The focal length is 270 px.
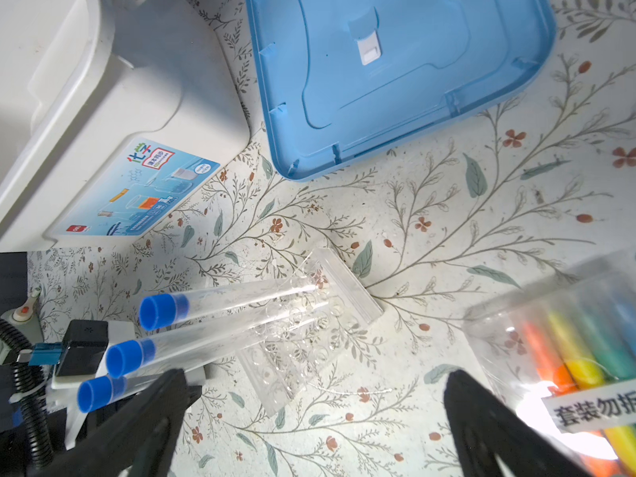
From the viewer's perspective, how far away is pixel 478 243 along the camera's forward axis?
208 mm

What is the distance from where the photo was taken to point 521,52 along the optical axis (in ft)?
0.65

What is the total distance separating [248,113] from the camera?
0.33 m

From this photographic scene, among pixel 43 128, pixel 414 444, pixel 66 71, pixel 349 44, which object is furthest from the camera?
pixel 66 71

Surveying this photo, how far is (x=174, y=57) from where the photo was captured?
22.8 cm

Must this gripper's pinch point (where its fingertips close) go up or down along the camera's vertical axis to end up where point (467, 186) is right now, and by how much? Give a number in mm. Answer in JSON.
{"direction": "up", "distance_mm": 87}

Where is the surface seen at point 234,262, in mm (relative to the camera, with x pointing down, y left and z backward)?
(27, 101, -325)

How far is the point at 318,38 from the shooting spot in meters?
0.28

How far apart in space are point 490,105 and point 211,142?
256mm

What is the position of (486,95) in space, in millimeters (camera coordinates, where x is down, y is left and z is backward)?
(-105, -132, -209)

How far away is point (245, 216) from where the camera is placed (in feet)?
1.06

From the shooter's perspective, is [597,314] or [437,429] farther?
[437,429]

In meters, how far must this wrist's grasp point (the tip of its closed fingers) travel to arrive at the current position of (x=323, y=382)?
0.19

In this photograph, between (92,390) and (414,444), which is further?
(414,444)

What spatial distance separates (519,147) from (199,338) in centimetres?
26.2

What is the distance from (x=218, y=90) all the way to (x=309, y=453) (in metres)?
0.36

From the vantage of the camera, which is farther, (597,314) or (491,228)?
(491,228)

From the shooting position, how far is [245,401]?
306 mm

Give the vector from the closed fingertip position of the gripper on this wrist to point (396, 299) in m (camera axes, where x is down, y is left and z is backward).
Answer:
(0.001, -0.069, -0.139)

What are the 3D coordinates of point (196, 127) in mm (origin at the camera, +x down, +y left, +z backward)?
(-100, 117, -255)

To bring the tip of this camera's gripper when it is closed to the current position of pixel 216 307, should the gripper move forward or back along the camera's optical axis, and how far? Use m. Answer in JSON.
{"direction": "forward", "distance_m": 0.067}

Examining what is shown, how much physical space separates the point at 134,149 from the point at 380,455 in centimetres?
33.8

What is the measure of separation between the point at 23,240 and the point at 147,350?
11.09 inches

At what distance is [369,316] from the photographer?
0.23m

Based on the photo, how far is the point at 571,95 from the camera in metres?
0.19

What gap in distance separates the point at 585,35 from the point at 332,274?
24.8 cm

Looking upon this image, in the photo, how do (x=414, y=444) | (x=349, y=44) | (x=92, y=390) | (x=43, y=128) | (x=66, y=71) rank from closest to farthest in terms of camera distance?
(x=92, y=390) < (x=43, y=128) < (x=414, y=444) < (x=349, y=44) < (x=66, y=71)
